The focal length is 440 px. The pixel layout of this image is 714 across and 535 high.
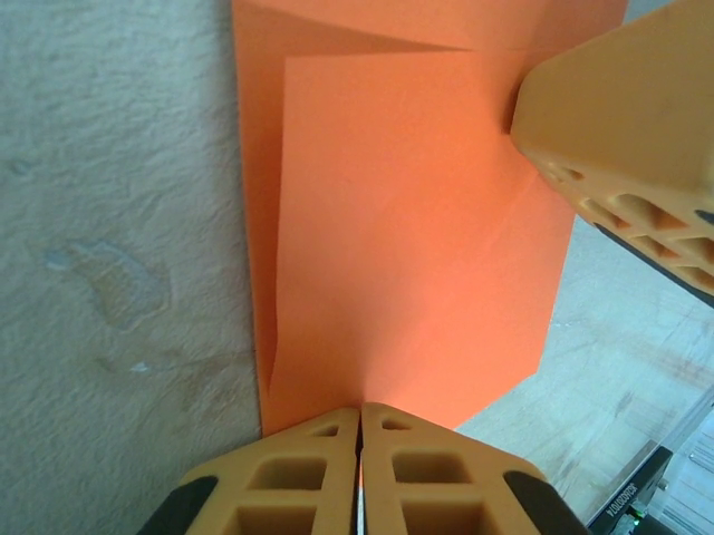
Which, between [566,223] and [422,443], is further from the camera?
[566,223]

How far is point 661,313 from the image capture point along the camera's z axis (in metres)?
0.222

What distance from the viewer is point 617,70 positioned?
67mm

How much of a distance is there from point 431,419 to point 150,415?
74mm

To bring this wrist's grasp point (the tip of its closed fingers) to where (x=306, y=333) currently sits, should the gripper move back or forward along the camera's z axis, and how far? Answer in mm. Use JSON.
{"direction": "back", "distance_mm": 19}

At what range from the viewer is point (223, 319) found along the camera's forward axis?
6.5cm

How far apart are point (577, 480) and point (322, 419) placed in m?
0.228

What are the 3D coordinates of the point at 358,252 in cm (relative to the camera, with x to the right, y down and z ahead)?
(0.1, -0.2, 7.5)

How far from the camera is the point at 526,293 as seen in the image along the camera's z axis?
0.120 m

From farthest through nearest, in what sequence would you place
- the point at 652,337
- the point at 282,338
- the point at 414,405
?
1. the point at 652,337
2. the point at 414,405
3. the point at 282,338

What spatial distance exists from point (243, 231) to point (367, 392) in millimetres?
48

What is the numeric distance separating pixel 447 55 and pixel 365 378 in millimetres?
62

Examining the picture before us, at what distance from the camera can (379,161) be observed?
0.071 meters

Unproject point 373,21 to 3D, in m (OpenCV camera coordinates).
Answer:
(0.003, -0.034, 0.061)

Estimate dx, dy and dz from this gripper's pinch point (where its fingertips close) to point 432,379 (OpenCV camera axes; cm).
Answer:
(1.9, -0.6, 1.2)

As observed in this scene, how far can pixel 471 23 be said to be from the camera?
7.2cm

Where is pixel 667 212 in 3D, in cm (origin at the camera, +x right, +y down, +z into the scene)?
(4.9, -0.8, 6.7)

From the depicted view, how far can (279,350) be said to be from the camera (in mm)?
73

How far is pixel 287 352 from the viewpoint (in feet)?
0.242

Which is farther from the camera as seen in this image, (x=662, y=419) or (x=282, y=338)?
(x=662, y=419)

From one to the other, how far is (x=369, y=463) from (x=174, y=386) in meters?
0.032

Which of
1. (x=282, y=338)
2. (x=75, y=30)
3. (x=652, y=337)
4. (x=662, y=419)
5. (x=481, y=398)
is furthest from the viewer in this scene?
(x=662, y=419)

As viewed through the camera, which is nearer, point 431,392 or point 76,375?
point 76,375

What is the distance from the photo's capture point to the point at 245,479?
6.4cm

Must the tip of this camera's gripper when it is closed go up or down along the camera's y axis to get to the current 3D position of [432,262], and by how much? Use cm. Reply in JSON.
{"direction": "up", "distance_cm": 3.5}

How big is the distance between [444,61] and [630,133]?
0.031 metres

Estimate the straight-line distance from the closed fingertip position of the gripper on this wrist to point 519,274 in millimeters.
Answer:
57
